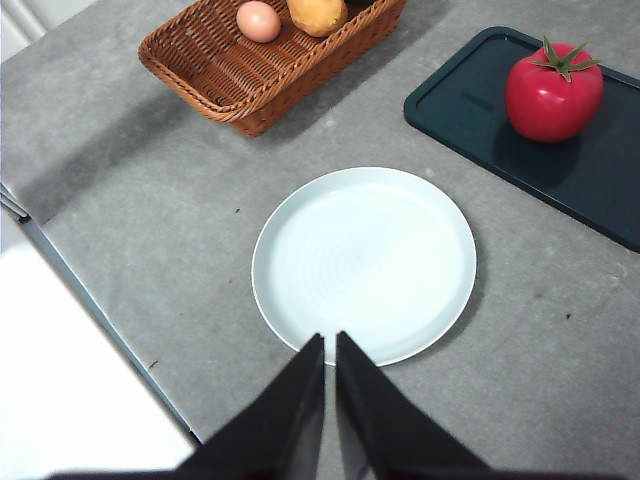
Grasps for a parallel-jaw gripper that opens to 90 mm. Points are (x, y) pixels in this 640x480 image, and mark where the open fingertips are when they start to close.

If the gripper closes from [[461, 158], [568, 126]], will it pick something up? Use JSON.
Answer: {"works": false, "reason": "finger_hits_object"}

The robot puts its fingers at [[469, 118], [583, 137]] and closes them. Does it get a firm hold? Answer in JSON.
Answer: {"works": false, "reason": "slips"}

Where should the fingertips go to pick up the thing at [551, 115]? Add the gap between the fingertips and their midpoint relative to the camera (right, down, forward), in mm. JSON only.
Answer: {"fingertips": [[497, 86], [610, 103]], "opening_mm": 90, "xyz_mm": [190, -123, 386]}

